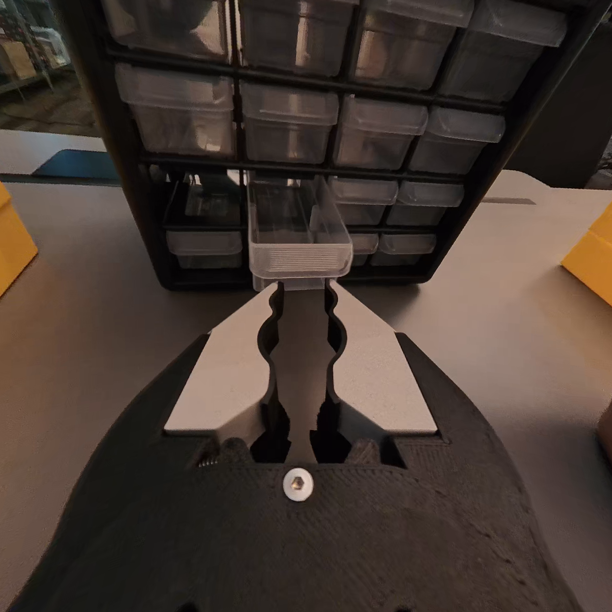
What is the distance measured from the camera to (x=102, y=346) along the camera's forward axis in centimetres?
19.0

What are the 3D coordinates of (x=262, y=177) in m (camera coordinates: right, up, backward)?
(-0.032, 0.093, -0.186)

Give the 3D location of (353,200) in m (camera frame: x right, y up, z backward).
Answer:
(0.035, 0.078, -0.191)

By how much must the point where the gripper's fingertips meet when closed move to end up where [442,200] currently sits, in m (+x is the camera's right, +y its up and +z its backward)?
(0.110, 0.070, -0.053)

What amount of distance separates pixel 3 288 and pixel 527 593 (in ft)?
1.084

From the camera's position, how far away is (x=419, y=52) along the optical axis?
142mm

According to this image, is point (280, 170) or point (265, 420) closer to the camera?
point (265, 420)

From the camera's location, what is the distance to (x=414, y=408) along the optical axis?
0.224ft

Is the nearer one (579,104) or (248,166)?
(248,166)

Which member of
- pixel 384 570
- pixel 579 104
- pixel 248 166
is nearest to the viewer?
pixel 384 570

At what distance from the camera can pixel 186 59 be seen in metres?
0.129

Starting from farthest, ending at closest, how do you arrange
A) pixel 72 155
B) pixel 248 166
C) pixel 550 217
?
pixel 550 217 → pixel 72 155 → pixel 248 166

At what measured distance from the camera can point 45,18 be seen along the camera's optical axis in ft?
10.134

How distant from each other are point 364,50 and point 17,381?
0.289 meters

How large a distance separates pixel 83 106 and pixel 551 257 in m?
4.207

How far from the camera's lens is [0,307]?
0.657 ft

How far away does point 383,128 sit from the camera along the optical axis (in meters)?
0.158

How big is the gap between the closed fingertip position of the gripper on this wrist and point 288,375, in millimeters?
79

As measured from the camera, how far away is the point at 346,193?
0.189m

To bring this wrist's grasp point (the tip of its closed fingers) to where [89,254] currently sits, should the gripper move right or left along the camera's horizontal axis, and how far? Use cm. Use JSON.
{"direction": "left", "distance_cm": 21.2}

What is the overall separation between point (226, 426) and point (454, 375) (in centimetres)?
20.7

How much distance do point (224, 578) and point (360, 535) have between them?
0.022 meters

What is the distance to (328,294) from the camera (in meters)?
0.125

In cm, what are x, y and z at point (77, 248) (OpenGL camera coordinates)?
(-22.7, 5.7, -25.5)

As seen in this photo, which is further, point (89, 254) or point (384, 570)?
point (89, 254)

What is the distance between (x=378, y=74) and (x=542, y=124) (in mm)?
913

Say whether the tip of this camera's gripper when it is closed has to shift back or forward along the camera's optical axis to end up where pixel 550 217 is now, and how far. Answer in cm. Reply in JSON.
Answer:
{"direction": "forward", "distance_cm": 31.1}
